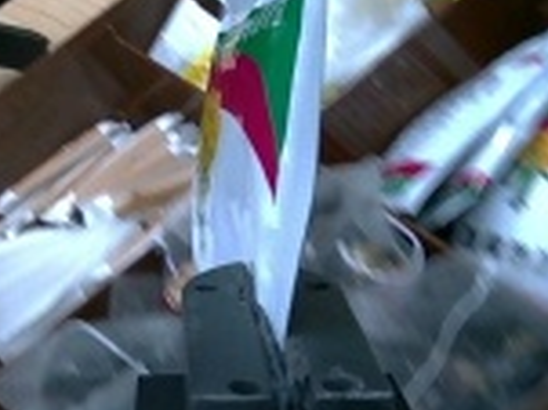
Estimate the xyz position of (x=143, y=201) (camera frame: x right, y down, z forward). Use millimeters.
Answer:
(-45, -1, 268)

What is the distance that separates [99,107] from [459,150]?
17.8cm

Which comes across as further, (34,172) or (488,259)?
(34,172)

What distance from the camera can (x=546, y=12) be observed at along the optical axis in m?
0.312

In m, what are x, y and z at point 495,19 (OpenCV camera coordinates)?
(0.079, -0.066, 0.301)

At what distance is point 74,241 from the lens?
0.263m

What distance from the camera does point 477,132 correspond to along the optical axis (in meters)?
0.238

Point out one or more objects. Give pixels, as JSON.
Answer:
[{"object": "sachet", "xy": [259, 125]}]

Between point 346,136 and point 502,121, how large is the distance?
0.057 meters

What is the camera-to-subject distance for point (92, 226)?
266 mm

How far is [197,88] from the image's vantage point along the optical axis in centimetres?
31.3

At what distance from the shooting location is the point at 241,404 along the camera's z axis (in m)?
0.077

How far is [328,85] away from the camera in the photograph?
0.282 m

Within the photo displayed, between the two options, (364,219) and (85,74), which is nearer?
(364,219)

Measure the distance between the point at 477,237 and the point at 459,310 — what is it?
0.047 metres

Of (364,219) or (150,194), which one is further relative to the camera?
(150,194)

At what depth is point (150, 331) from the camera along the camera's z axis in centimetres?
22.7

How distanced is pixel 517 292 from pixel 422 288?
0.89 inches
